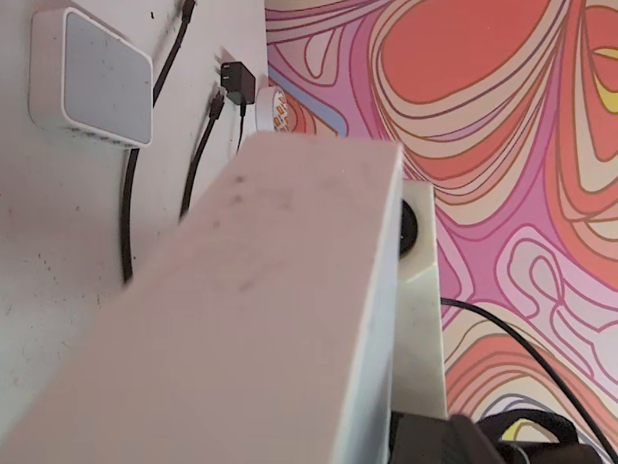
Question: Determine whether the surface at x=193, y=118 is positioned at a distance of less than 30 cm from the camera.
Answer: No

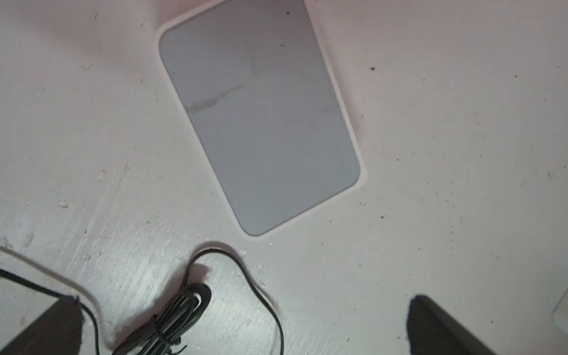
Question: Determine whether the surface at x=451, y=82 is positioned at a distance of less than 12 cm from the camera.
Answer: No

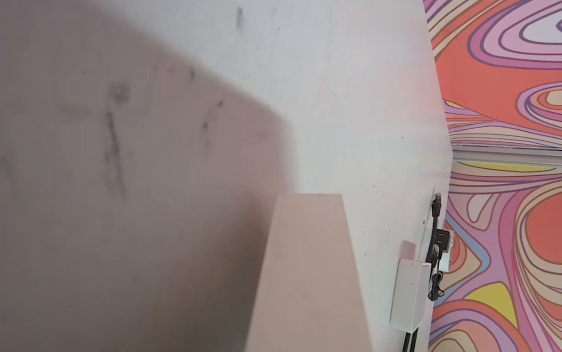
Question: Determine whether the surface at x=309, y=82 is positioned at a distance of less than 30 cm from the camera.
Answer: Yes

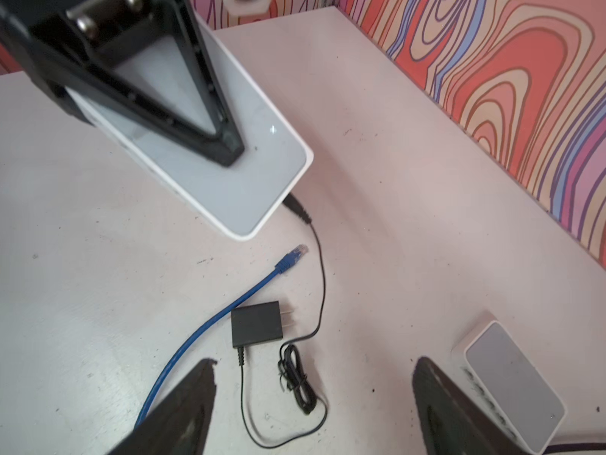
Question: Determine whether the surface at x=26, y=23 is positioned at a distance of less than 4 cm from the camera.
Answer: No

